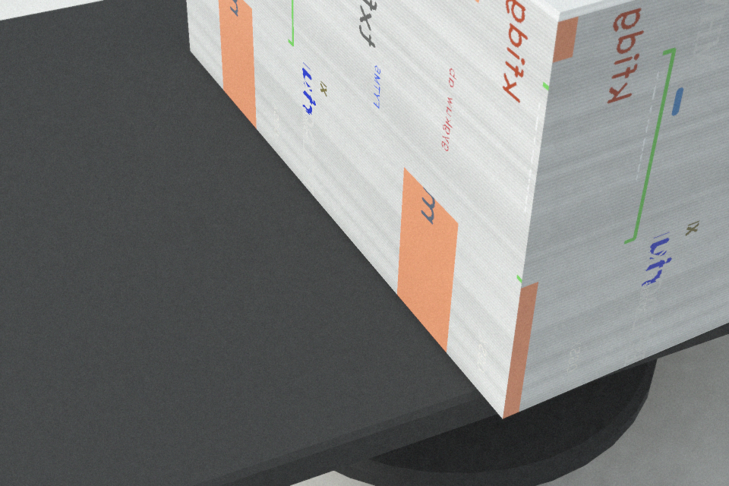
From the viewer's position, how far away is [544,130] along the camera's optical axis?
174mm

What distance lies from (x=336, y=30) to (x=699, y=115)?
0.067 metres

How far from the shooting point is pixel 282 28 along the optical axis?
245 millimetres

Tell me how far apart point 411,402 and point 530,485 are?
0.277 ft

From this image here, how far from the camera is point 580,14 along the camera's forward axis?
0.165m

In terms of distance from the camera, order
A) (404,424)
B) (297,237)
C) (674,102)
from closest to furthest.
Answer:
(674,102) < (404,424) < (297,237)

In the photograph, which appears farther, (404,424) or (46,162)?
(46,162)

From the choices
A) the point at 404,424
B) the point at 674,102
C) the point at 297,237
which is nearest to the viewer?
the point at 674,102

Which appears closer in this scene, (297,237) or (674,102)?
(674,102)

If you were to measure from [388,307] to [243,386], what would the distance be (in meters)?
0.033

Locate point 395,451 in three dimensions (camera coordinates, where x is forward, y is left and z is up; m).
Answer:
(0.289, -0.007, -0.048)

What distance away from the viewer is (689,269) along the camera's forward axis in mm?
214

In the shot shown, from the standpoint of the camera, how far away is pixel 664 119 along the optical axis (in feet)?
0.611

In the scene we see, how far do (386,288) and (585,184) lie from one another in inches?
2.41

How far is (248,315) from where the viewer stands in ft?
0.758

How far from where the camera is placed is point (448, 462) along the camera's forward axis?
28.7 cm

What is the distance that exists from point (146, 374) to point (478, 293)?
0.195ft

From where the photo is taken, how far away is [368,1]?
0.209 metres

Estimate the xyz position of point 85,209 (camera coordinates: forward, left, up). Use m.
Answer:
(0.253, 0.056, 0.007)

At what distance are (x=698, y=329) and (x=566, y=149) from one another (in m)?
0.065

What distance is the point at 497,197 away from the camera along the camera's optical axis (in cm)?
19.1

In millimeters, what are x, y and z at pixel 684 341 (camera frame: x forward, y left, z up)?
(235, -60, -18)

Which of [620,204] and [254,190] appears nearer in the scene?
[620,204]
